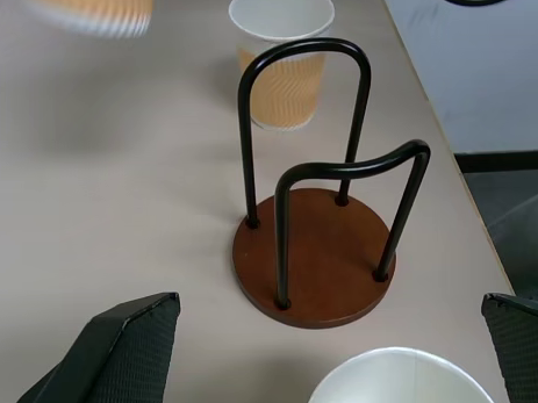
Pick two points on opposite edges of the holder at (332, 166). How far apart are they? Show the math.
Physical size ≈ 15.4 cm
Edges: (326, 326), (337, 38)
Apparent size = √((337 − 326)² + (326 − 38)²) = 288 px
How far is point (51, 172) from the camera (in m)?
0.34
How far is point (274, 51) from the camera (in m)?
0.22
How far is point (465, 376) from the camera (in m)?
0.18
